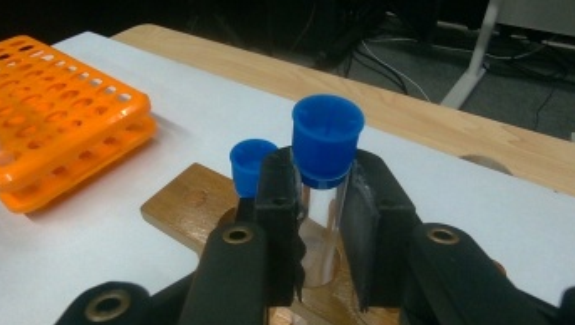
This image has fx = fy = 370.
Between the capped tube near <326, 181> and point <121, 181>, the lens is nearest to the capped tube near <326, 181>.
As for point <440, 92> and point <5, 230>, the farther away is point <440, 92>.
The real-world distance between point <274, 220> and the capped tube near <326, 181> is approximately 14 millimetres.
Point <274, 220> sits 74 millimetres from the camera.
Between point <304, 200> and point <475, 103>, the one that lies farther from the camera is point <475, 103>.
